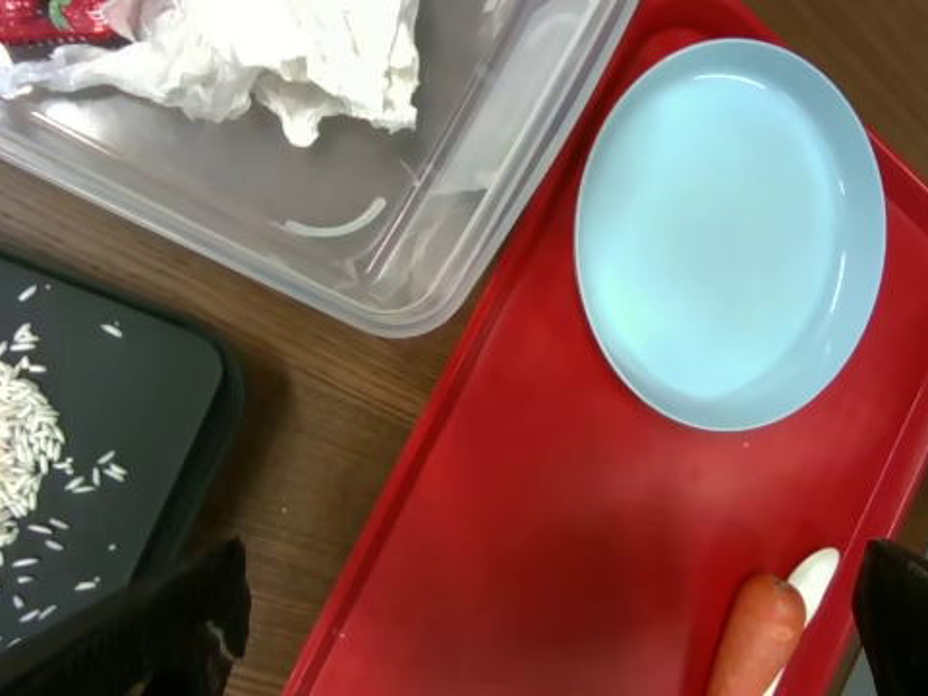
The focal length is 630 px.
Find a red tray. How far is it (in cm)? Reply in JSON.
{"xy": [579, 521], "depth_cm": 30.7}
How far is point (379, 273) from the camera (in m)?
0.25
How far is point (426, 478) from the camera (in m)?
0.27
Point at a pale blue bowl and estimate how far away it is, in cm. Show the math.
Pixel: (733, 202)
Edges: (729, 41), (729, 430)
Apparent span = 430 - 41 = 389 px
Actual span ≈ 18.7 cm
Depth = focal length × actual span / apparent span = 630 × 18.7 / 389 = 30.3 cm
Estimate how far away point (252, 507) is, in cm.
24.8
